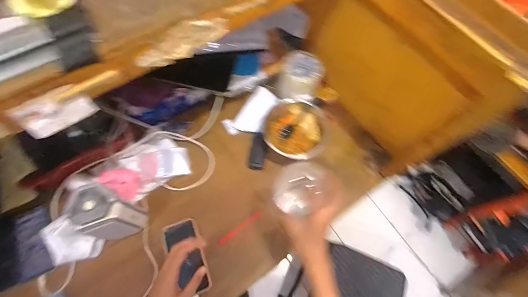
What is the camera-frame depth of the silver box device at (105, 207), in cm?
52.6
